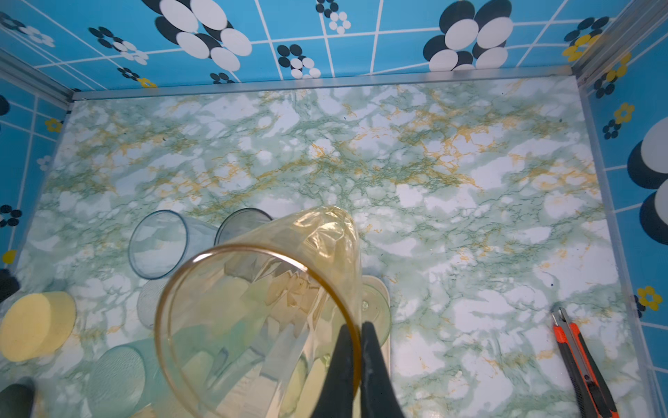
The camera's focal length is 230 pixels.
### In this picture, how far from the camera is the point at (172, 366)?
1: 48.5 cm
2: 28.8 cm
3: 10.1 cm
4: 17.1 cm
3

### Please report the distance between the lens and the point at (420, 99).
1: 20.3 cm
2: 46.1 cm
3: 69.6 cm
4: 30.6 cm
2

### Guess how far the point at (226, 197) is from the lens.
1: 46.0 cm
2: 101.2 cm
1

